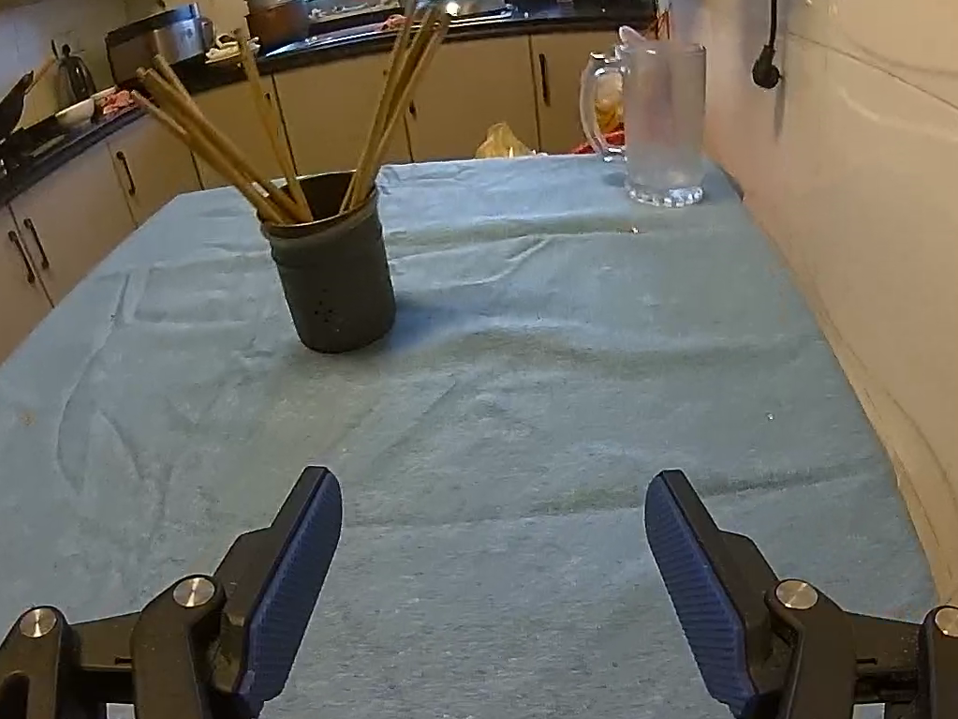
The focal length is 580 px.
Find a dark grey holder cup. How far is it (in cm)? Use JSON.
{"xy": [332, 261], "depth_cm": 34.6}
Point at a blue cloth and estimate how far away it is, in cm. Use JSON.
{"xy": [493, 713], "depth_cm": 18.5}
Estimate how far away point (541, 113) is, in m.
1.49
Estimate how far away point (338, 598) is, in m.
0.23
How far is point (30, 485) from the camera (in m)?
0.29
